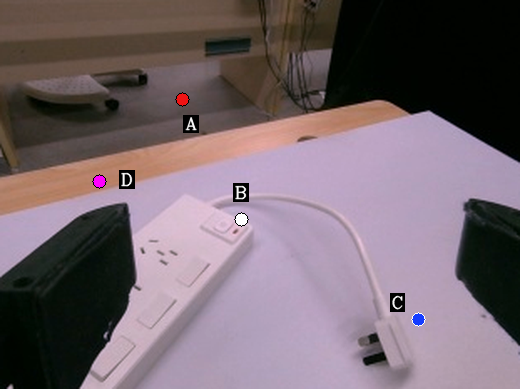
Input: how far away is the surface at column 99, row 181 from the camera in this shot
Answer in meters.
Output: 0.444 metres.
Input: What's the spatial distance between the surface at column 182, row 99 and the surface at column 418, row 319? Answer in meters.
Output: 1.729 metres.
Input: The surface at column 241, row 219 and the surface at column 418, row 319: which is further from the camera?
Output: The surface at column 241, row 219.
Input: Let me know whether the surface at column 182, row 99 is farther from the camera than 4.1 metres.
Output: No.
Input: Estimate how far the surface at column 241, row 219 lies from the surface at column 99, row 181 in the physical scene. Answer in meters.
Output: 0.190 metres.
